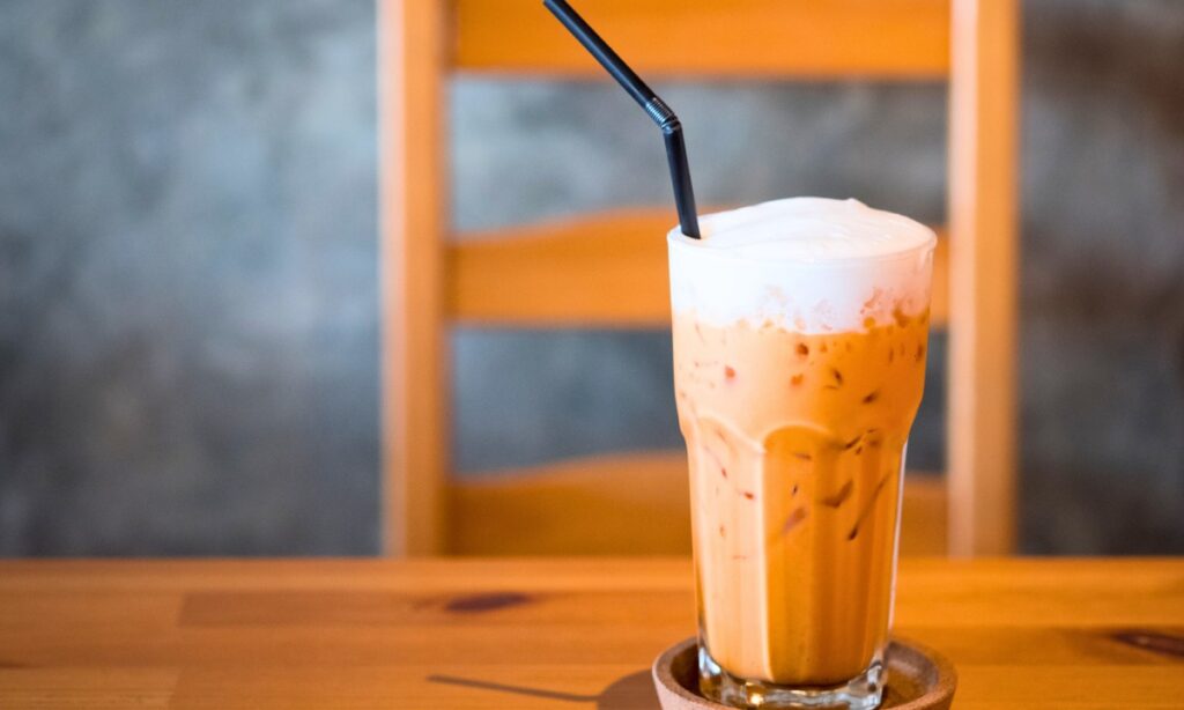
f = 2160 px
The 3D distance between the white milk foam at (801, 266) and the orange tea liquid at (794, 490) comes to 0.080 metres.
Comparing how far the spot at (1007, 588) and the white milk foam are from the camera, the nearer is the white milk foam.
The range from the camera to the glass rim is 0.695 metres.
